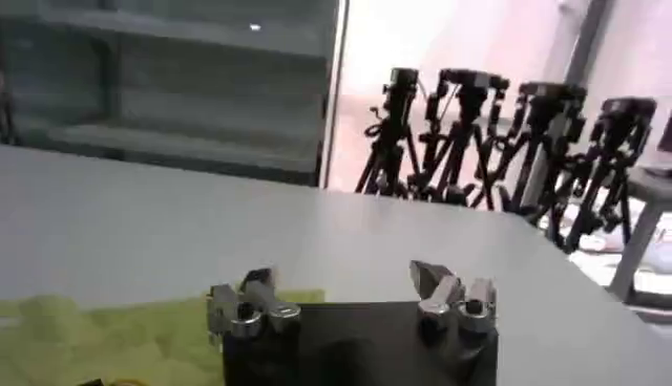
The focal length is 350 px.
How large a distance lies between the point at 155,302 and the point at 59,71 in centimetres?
128.0

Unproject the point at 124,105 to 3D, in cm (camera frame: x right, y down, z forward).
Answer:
(-91.8, -40.2, 146.9)

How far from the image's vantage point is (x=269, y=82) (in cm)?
141.8

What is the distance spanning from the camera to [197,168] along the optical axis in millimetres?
1495

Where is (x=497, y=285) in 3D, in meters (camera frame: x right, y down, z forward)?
(0.200, 0.109, 0.441)

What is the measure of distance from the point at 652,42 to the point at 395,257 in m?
1.835

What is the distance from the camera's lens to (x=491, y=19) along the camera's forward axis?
1524 millimetres

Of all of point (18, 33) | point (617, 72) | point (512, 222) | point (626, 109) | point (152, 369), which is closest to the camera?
point (152, 369)

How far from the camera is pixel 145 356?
0.875ft

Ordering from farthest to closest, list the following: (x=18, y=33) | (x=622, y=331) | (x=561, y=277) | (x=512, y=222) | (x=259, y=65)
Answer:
(x=259, y=65) > (x=18, y=33) > (x=512, y=222) > (x=561, y=277) > (x=622, y=331)

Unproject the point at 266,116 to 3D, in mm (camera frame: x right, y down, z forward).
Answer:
(-311, -349, 1463)

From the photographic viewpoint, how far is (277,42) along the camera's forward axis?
3.422ft

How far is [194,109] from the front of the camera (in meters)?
1.466

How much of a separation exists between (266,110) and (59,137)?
0.719m

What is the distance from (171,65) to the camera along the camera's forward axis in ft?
4.640

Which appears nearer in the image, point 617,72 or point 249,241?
point 249,241

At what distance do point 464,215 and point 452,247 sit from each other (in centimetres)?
16.2

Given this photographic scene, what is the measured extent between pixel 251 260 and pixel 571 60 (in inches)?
69.95

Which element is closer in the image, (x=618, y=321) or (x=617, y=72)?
(x=618, y=321)

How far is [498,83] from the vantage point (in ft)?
4.017

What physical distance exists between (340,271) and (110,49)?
149.5 centimetres

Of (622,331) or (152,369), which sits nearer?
(152,369)

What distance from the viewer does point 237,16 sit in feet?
4.478
